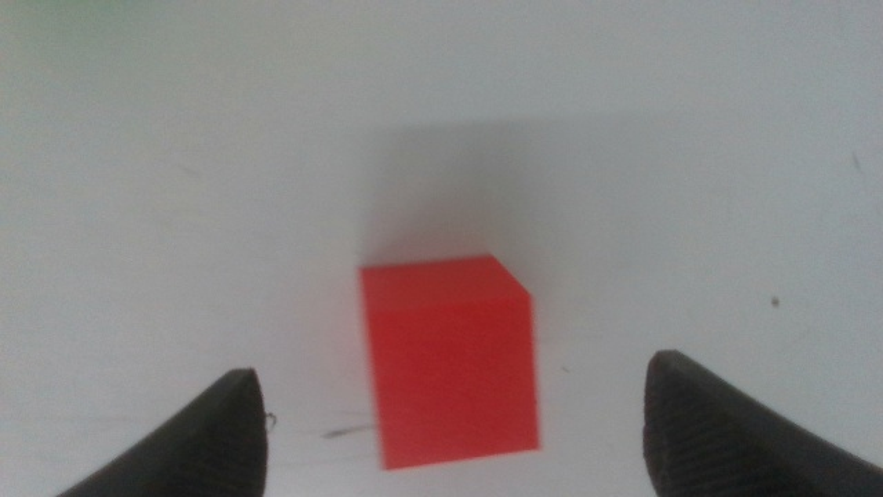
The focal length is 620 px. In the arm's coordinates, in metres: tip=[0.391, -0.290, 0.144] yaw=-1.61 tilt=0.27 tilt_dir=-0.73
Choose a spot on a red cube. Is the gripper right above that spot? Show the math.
Red cube: at (449, 305)
Where the gripper would land: (429, 327)
Error right in the picture: about 0.006 m
Error up in the picture: about 0.005 m
Picture right, in the arm's axes = (cos(yaw), sin(yaw)) = (cos(-1.61), sin(-1.61)) = (-0.039, -0.999)
Picture up, in the arm's axes = (-sin(yaw), cos(yaw)) = (0.999, -0.039)
Move = error right * picture right + error up * picture up = 0.006 * (-0.039, -0.999) + 0.005 * (0.999, -0.039) = (0.005, -0.006) m
Target = tip + move = (0.391, -0.290) + (0.005, -0.006) = (0.396, -0.296) m
Distance to move = sqrt(0.005^2 + (-0.006)^2) = 0.008 m
Lined up (within 0.02 m)? 0.008 < 0.02, so yes
